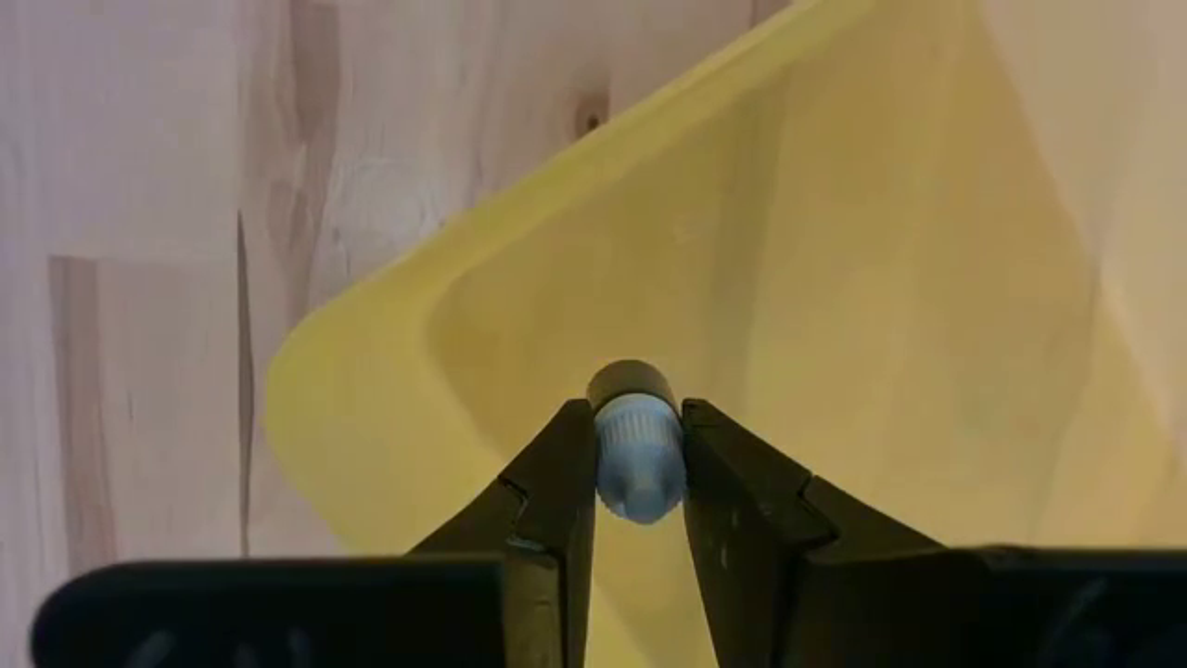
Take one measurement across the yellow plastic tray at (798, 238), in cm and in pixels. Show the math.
Physical size: about 19.8 cm
Edges: (369, 280), (1090, 269)
Size in pixels = sqrt((1090 - 369)^2 + (280 - 269)^2) = 721 px
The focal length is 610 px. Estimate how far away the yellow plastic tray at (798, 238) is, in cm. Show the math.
Depth = focal length * physical size / size in pixels = 610 * 19.8 / 721 = 16.8 cm
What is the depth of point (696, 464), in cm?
9.0
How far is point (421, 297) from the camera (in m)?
0.154
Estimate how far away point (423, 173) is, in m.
0.149
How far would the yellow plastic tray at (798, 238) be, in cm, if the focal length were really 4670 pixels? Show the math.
Depth = focal length * physical size / size in pixels = 4670 * 19.8 / 721 = 128.2 cm
